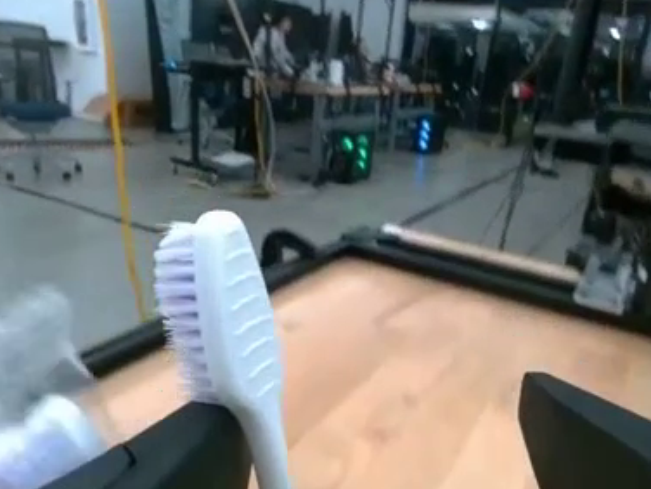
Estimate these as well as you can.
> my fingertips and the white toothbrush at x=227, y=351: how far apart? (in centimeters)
around 3.5 cm
